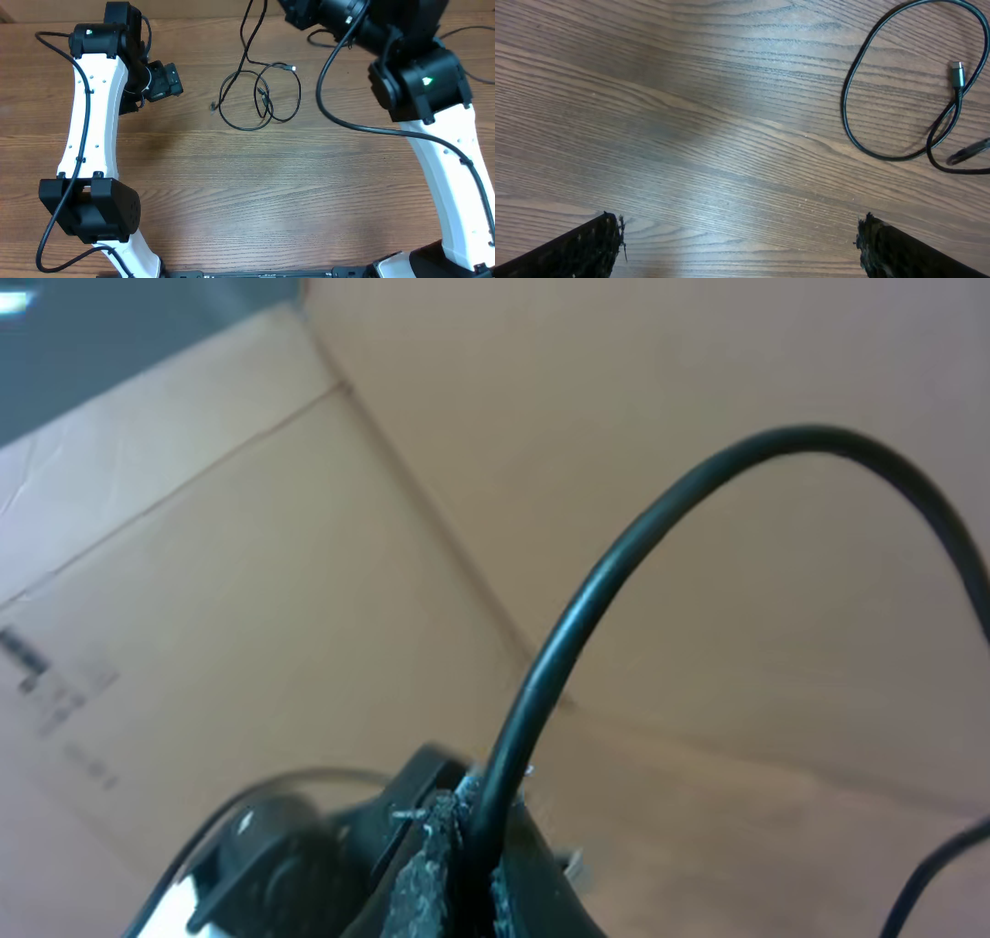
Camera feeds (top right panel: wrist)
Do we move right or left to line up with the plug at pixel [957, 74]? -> Right, as far as I can tell.
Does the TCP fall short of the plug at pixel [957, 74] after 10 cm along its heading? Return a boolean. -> true
